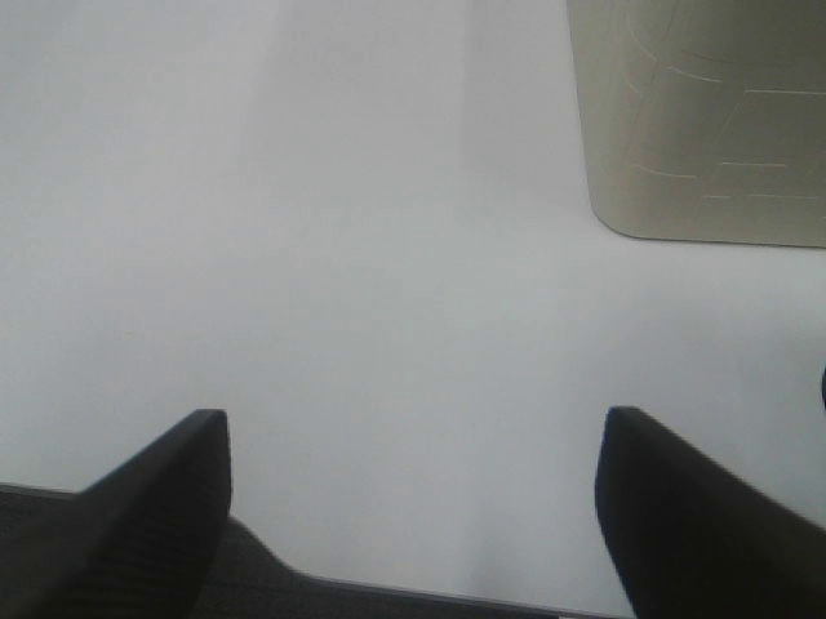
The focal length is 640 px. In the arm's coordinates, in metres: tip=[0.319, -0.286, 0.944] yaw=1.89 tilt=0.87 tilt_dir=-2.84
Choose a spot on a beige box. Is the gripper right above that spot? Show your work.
Beige box: at (705, 115)
Going straight down, the gripper lands at: (392, 574)
Offset right in the image ≈ 0.156 m
Offset up in the image ≈ 0.208 m
Image right, in the arm's axes = (cos(yaw), sin(yaw)) = (cos(1.89), sin(1.89)) = (-0.314, 0.949)
Image up, in the arm's axes = (-sin(yaw), cos(yaw)) = (-0.949, -0.314)
Move = offset right × image right + offset up × image up = 0.156 × (-0.314, 0.949) + 0.208 × (-0.949, -0.314) = (-0.246, 0.083) m
Goal = tip + move = (0.319, -0.286) + (-0.246, 0.083) = (0.073, -0.203) m
Length of the move = √((-0.246)² + 0.083²) = 0.260 m
Lined up (within 0.02 m)? 0.260 ≥ 0.02, so no
